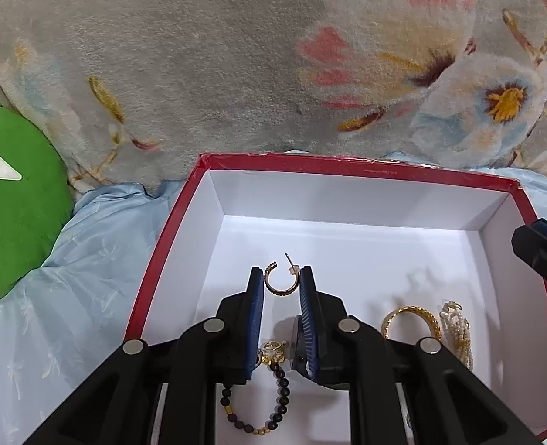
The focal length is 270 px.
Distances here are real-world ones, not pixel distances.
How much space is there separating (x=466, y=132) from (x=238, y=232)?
1.012ft

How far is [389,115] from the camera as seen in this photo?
263mm

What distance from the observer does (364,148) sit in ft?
1.015

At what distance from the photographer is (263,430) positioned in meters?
0.170

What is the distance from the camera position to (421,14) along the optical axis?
0.153 metres

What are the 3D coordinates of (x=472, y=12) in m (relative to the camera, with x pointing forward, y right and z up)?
(0.136, 0.183, 0.189)

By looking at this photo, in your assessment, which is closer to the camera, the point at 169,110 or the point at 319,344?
the point at 319,344

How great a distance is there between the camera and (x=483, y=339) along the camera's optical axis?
188 millimetres

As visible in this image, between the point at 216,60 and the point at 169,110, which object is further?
the point at 169,110

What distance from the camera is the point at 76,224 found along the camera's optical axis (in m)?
0.329

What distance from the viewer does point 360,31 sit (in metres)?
0.179

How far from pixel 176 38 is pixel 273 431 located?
1.139 feet

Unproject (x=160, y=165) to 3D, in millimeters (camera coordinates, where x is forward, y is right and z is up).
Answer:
(331, -151, 75)

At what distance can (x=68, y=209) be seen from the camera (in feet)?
1.140

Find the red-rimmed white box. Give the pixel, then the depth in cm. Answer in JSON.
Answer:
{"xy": [167, 266], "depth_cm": 19.2}

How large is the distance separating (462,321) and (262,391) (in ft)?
0.633

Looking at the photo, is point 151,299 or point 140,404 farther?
point 151,299

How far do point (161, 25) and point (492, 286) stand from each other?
16.74 inches
